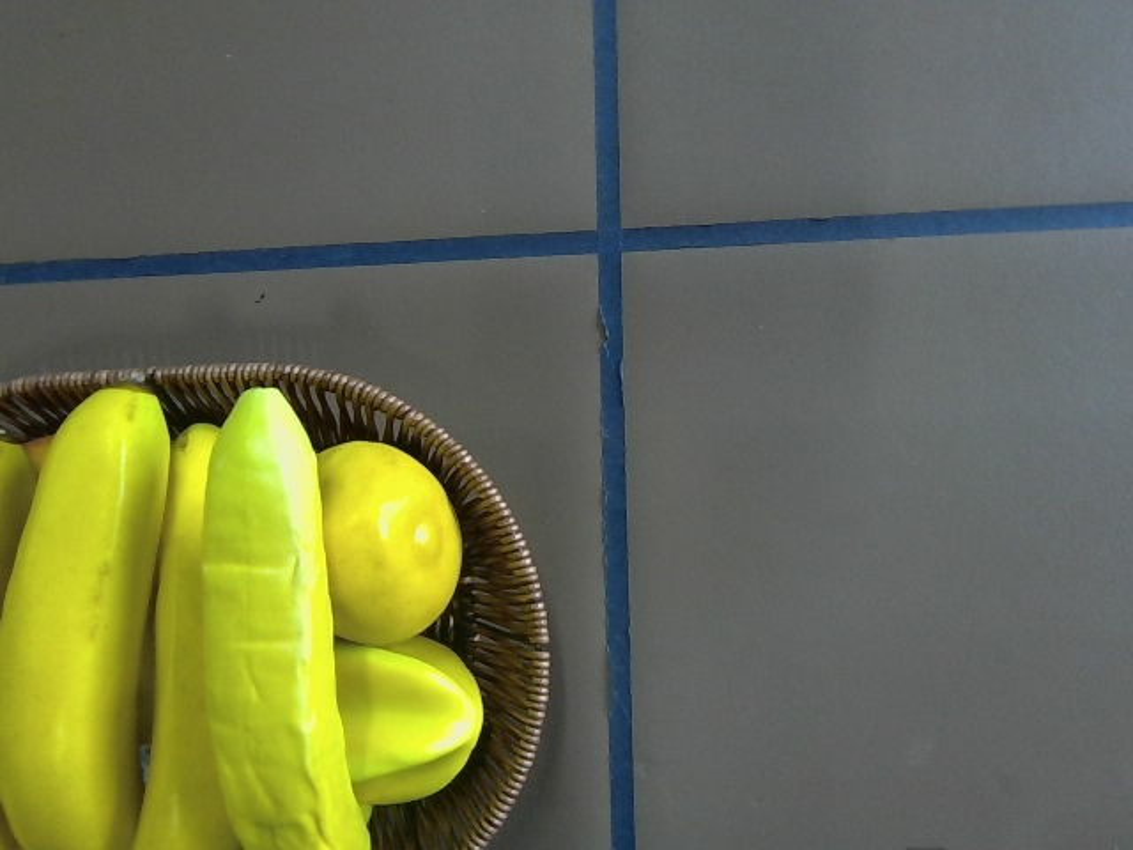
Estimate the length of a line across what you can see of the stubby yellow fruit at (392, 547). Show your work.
Real span ≈ 7.2 cm
Endpoints: (383, 445), (402, 639)
Apparent span = √((402 − 383)² + (639 − 445)²) = 195 px
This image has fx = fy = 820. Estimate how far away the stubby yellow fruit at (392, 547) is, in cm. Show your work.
Depth = focal length × real span / apparent span = 820 × 7.2 / 195 = 30.3 cm
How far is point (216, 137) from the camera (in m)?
0.375
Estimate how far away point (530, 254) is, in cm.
36.0
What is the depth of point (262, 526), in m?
0.254
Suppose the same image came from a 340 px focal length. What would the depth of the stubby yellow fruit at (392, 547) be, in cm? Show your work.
Depth = focal length × real span / apparent span = 340 × 7.2 / 195 = 12.6 cm
